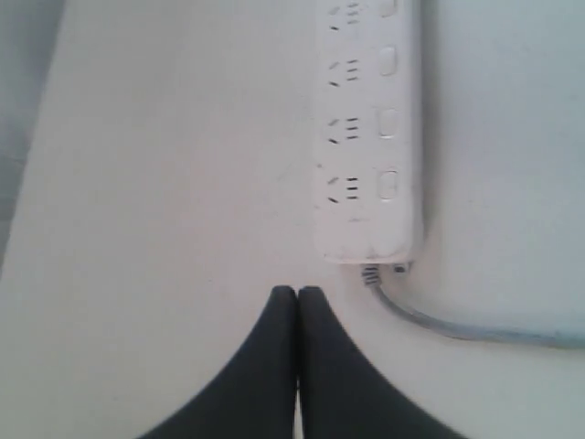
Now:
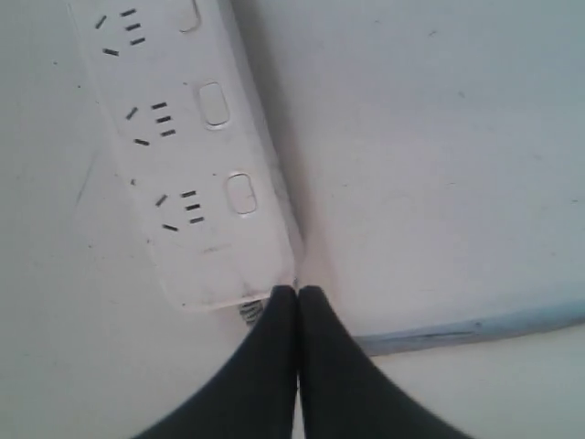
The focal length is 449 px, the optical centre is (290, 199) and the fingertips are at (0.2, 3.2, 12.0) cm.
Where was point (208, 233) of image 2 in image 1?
[357, 208]
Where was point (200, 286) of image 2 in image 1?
[339, 244]
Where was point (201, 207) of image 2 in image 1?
[358, 189]
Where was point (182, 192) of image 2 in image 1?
[348, 177]
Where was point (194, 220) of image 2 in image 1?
[349, 197]
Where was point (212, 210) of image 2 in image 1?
[364, 193]
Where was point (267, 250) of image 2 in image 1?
[394, 227]
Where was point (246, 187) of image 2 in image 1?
[392, 181]
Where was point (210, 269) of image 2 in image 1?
[350, 233]
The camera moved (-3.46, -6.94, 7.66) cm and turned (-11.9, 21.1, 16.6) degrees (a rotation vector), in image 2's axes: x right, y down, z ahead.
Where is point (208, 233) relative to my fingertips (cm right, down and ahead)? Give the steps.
In image 1: (357, 208)
Lens distortion: small
With the camera's turn undone = (357, 208) rotated by (11.9, -21.1, -16.6) degrees = (177, 118)
Disparity in y = 118 - 233 = -115 px
Pixels from centre = 118 - 199 = -81 px
Depth = (focal length * move down - pixels from centre * move ahead) / disparity = (449 * (-6.94) - (-81) * 7.66) / (-115) = (-3116.06 - (-620.46)) / (-115) = -2495.6 / (-115) = 21.7 cm
Right of the camera = (x - centre x) * depth / focal length = (208 - 290) * 21.7 / 449 = -4.0 cm
Down from the camera = (y - centre y) * depth / focal length = (233 - 199) * 21.7 / 449 = 1.6 cm
Offset = (right, down, depth) - fingertips = (-4.0, 1.6, 21.7) - (0.2, 3.2, 12.0) = (-4.2, -1.6, 9.7) cm
Would closing now pinch that exact spot? no
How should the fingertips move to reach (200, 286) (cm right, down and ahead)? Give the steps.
In image 1: (339, 244)
Lens distortion: small
With the camera's turn undone = (339, 244) rotated by (11.9, -21.1, -16.6) degrees = (170, 159)
Disparity in y = 159 - 286 = -127 px
Pixels from centre = 159 - 199 = -40 px
Depth = (focal length * move down - pixels from centre * move ahead) / disparity = (449 * (-6.94) - (-40) * 7.66) / (-127) = (-3116.06 - (-306.4)) / (-127) = -2809.66 / (-127) = 22.1 cm
Right of the camera = (x - centre x) * depth / focal length = (200 - 290) * 22.1 / 449 = -4.4 cm
Down from the camera = (y - centre y) * depth / focal length = (286 - 199) * 22.1 / 449 = 4.3 cm
Offset = (right, down, depth) - fingertips = (-4.4, 4.3, 22.1) - (0.2, 3.2, 12.0) = (-4.6, 1.1, 10.1) cm
Would closing now pinch that exact spot? no
